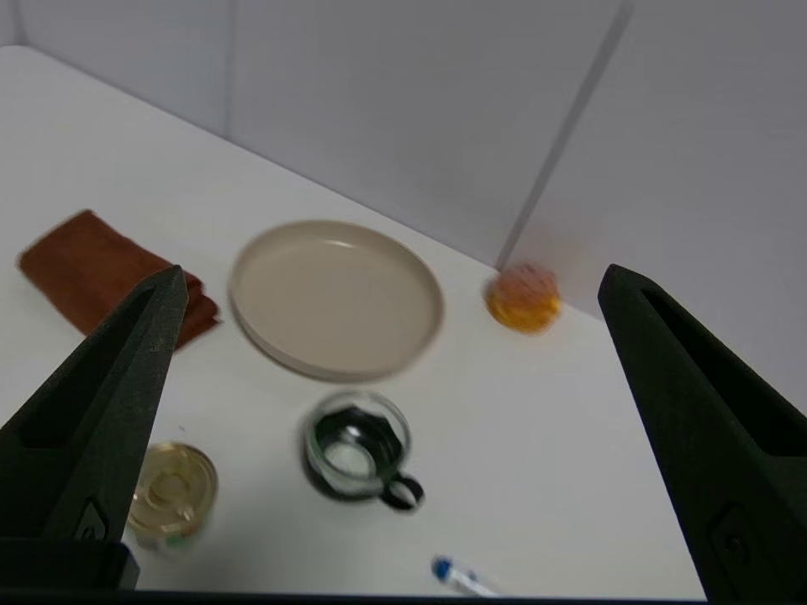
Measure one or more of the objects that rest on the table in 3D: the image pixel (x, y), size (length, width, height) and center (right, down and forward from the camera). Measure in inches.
glass cup: [356, 444]; [3.6, 3.1, 1.8]; [-1.3, 4.5, 16.2] in
beige plate: [327, 300]; [8.1, 7.7, 0.8]; [-2.6, -0.3, 21.7] in

